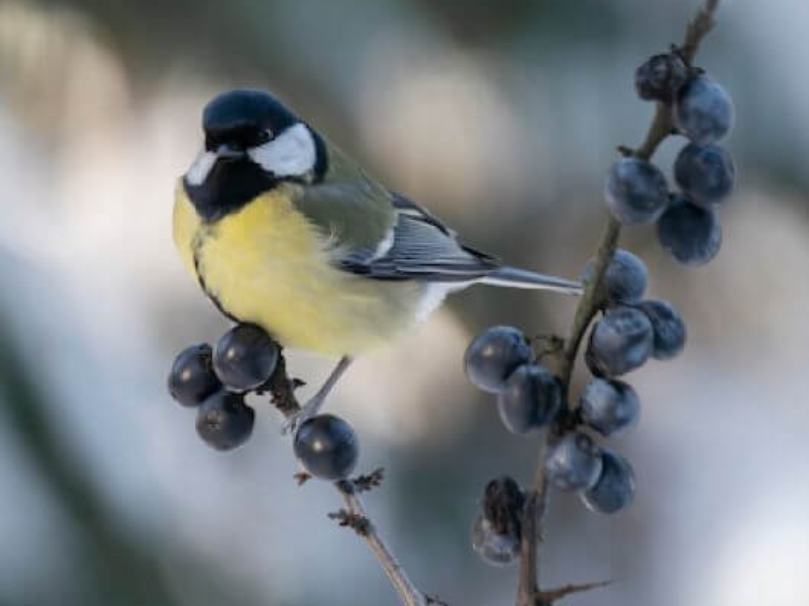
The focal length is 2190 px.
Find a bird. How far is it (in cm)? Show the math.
Location: (316, 238)
Opposite edges: (188, 170), (580, 292)
Size in the image = √((580 − 188)² + (292 − 170)²) = 411 px
Actual size ≈ 11.2 cm
Distance from the camera = focal length × actual size / size in the image = 2190 × 11.2 / 411 = 59.7 cm
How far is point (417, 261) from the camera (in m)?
0.641
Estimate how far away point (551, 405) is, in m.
0.445
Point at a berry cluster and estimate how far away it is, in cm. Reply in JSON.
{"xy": [605, 351], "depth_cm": 44.8}
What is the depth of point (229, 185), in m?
0.592
